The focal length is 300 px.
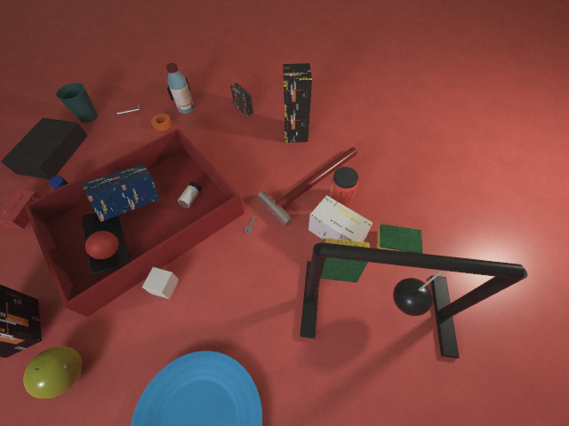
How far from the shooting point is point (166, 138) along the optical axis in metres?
0.80

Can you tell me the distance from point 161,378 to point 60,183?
539 millimetres

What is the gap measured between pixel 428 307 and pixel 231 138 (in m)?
0.68

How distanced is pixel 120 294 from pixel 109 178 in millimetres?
264

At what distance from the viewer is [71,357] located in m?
0.53

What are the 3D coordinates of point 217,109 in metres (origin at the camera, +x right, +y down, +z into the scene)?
(-0.220, -0.339, 0.968)

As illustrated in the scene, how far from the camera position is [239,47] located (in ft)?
3.83

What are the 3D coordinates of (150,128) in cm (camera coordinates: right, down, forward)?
(-41.9, -26.6, 92.5)

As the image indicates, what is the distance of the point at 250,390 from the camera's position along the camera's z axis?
0.53 meters

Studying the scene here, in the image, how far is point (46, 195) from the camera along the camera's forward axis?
0.70m

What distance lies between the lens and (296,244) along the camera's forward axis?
0.70 metres

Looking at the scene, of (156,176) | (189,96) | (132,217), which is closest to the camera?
(132,217)

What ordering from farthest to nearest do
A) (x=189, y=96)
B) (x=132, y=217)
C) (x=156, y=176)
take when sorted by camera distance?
1. (x=189, y=96)
2. (x=156, y=176)
3. (x=132, y=217)

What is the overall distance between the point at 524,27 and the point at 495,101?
0.56m

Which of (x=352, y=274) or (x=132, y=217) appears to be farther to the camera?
(x=132, y=217)

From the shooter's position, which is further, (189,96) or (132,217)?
(189,96)

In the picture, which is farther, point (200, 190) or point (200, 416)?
point (200, 190)

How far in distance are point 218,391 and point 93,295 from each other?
308 mm

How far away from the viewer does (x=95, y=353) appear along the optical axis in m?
0.58

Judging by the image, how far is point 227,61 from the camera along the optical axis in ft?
3.66

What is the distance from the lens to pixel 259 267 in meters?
0.67

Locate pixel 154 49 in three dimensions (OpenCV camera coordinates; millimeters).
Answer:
(-516, -650, 1171)

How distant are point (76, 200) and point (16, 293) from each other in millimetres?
254
